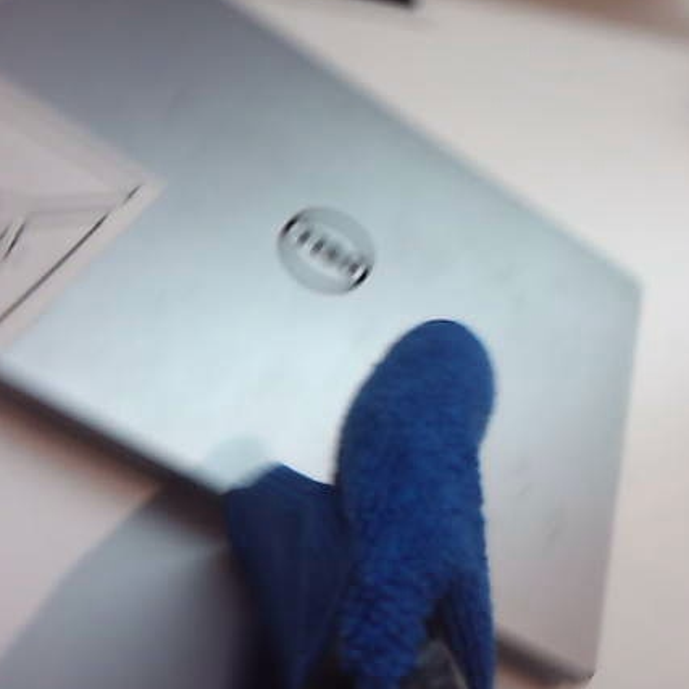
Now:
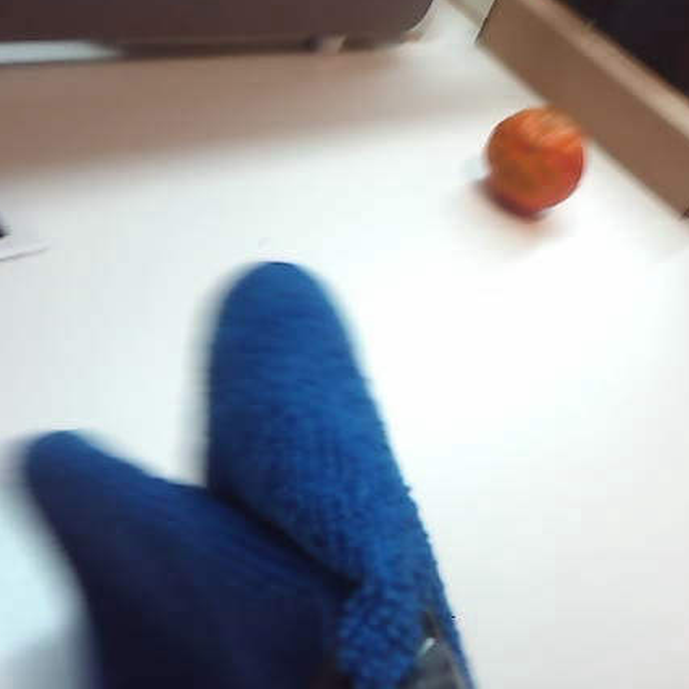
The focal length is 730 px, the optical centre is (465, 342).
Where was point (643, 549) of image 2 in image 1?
out of view
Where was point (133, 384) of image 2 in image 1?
[492, 127]
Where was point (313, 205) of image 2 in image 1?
[601, 65]
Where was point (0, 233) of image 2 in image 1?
[415, 6]
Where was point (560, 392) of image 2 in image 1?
out of view
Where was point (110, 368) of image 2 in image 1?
[479, 112]
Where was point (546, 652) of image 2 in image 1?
out of view
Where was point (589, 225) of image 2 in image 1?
out of view
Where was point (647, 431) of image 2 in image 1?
out of view
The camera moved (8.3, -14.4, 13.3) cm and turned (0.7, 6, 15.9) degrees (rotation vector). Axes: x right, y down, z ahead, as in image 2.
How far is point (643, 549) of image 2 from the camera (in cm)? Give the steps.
Same point in image 1: out of view, so can't triangulate
Estimated depth ≈ 39.3 cm
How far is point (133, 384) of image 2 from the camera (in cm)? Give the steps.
Same point in image 1: (492, 127)
Lens distortion: small
Corrected for the turn = (492, 127) rotated by (-0.7, -6, -15.9) degrees = (358, 147)
Shift in y = 147 − 384 = -237 px
Pixels from centre = 147 − 342 = -195 px
Depth = (focal length × move down − pixels from centre × move ahead) / shift = (730 × (-14.4) − (-195) × 13.3) / (-237) = (-10512 − (-2593.5)) / (-237) = -7918.5 / (-237) = 33.4 cm
